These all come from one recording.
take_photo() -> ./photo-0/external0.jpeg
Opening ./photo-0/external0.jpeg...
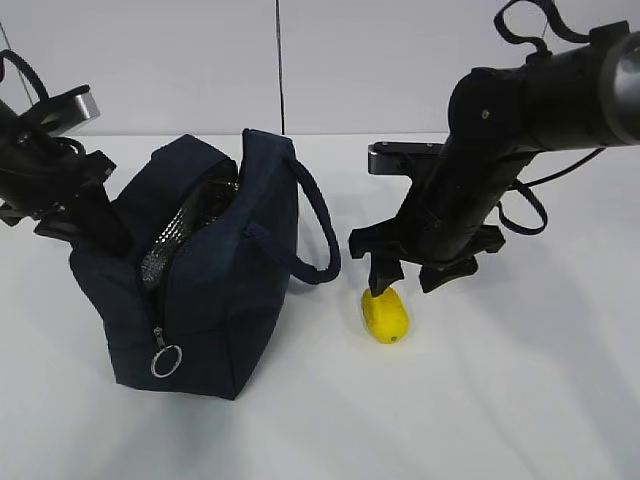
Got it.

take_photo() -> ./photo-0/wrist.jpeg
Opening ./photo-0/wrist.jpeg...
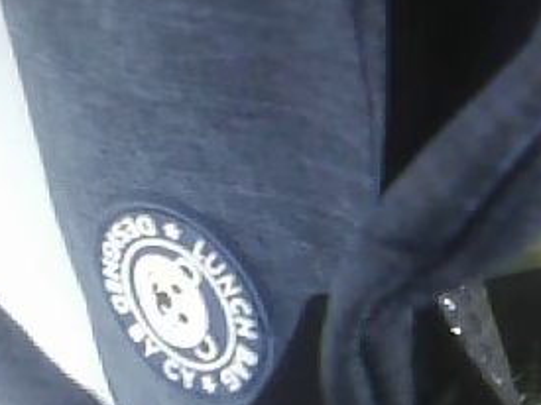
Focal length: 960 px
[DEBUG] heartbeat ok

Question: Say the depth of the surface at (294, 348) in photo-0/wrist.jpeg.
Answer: 10.4 centimeters

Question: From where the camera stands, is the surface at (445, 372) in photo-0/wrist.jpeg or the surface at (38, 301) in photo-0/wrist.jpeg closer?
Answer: The surface at (445, 372) in photo-0/wrist.jpeg

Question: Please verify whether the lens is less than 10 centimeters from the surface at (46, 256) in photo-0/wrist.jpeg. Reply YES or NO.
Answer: NO

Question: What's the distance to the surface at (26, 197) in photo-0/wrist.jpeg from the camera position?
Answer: 22.7 centimeters

